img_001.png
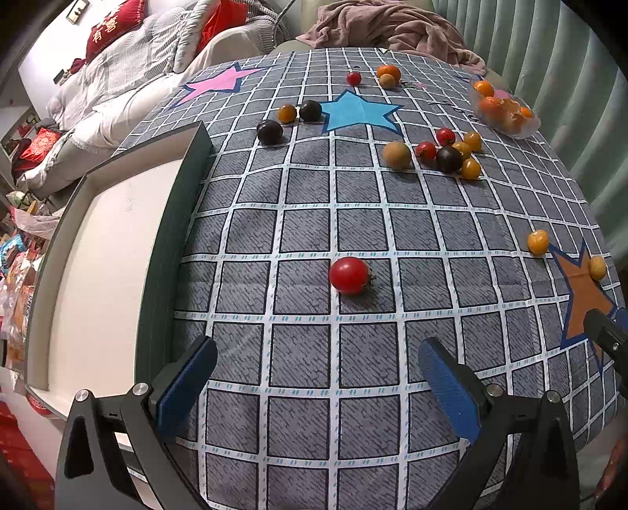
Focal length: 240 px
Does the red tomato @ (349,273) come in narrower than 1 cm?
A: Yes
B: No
B: No
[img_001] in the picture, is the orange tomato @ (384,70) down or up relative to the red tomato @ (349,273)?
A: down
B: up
B: up
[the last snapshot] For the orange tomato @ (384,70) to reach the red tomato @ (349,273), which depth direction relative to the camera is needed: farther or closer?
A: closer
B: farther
A: closer
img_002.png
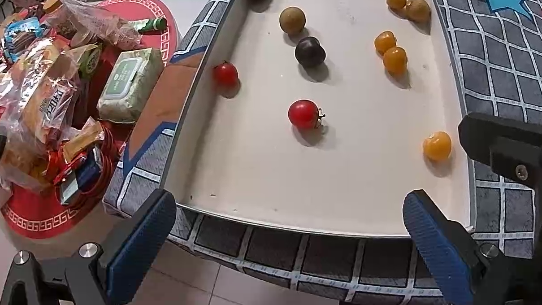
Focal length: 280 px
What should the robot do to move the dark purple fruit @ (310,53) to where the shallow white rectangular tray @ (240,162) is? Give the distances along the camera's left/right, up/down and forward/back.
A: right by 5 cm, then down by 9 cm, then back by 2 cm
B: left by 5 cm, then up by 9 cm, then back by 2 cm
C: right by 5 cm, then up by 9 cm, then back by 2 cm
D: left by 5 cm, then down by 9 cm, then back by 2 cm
D: left by 5 cm, then down by 9 cm, then back by 2 cm
